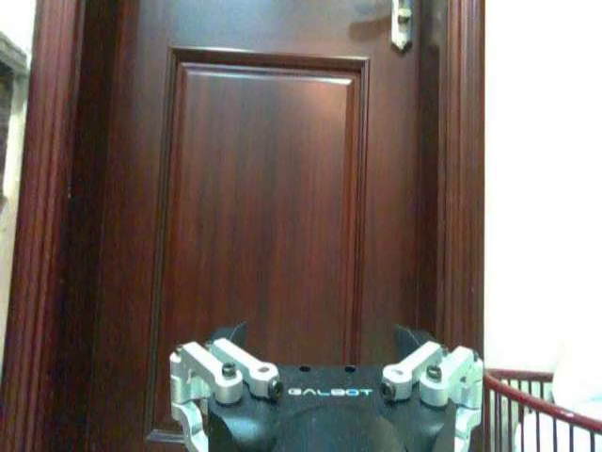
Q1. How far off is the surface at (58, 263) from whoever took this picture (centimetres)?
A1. 54.7

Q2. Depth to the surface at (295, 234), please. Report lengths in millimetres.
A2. 668

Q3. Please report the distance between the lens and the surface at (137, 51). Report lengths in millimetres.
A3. 679

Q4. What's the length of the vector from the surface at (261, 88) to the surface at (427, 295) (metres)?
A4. 0.484

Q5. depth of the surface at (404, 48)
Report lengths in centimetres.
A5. 68.7

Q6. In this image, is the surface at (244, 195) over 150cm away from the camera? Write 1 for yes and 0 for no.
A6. 0

